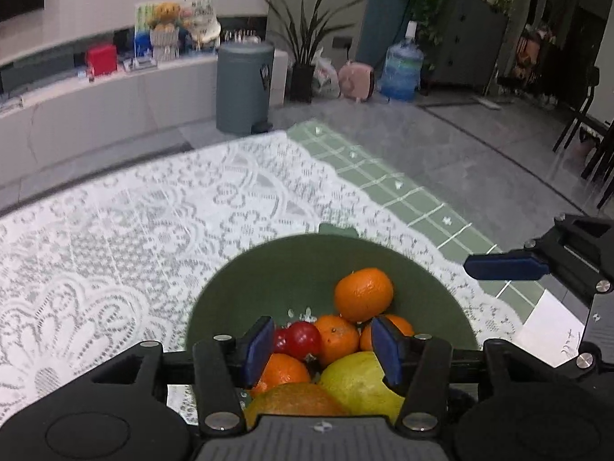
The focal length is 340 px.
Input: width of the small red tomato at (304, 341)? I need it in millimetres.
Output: My estimate is 27 mm.
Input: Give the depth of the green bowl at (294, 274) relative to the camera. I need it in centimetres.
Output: Roughly 28.3 cm from the viewpoint.
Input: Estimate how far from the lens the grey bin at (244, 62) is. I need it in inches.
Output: Maybe 48.5 in.
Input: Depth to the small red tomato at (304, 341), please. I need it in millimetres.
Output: The small red tomato at (304, 341) sits about 238 mm away.
